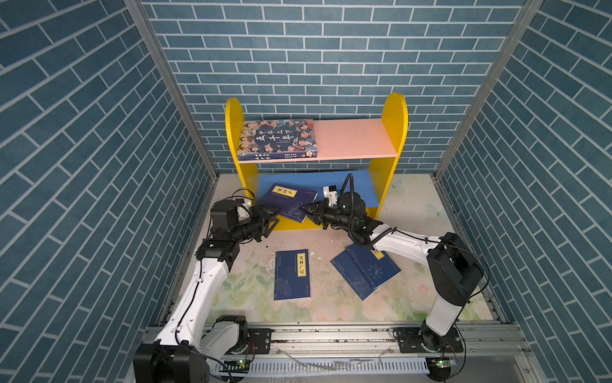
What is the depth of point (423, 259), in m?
0.524
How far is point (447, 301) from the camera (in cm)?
51.1
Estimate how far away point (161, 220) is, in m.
0.857
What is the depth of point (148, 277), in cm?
78.4
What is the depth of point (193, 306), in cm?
44.6
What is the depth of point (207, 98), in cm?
97.2
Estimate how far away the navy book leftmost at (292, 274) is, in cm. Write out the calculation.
Edges: (292, 249), (292, 299)
Real size ≈ 19.5 cm
Size in pixels = 299 − 249 = 50 px
Focal length ≈ 230 px
Depth = focal length × real size / size in pixels = 230 × 19.5 / 50 = 89.7 cm
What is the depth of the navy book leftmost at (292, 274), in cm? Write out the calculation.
Edges: (274, 274), (309, 274)
Real size ≈ 13.2 cm
Size in pixels = 309 − 274 = 35 px
Depth = focal length × real size / size in pixels = 230 × 13.2 / 35 = 86.7 cm
